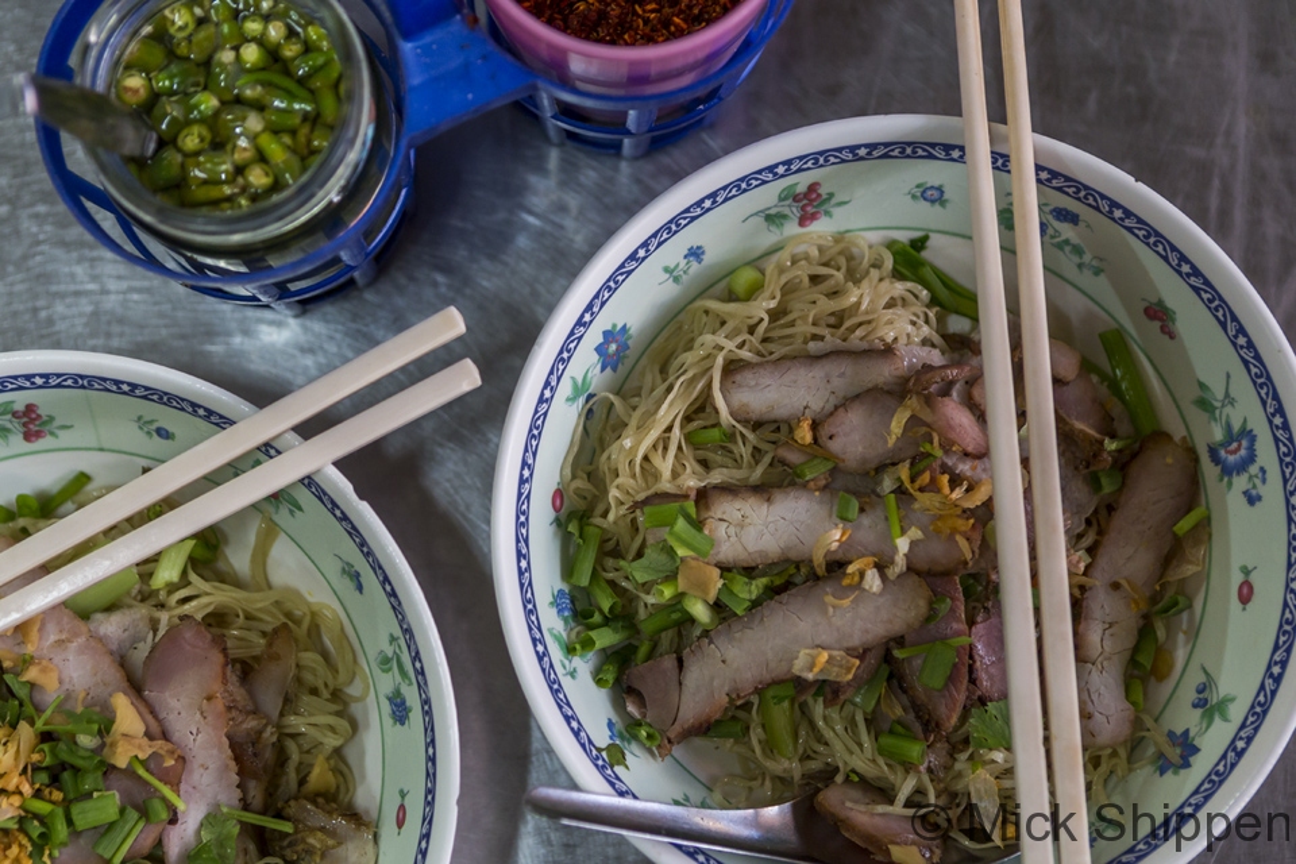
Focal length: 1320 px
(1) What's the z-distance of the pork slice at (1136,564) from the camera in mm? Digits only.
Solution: 313
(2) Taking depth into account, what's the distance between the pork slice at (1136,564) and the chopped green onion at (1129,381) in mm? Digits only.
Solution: 44
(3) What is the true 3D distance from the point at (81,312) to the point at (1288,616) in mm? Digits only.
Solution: 310
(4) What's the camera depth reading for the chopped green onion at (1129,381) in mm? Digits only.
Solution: 320
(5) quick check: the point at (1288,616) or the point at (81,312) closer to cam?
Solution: point at (1288,616)
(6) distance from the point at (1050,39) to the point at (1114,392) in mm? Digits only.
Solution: 108
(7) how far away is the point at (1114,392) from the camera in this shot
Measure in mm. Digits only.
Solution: 324
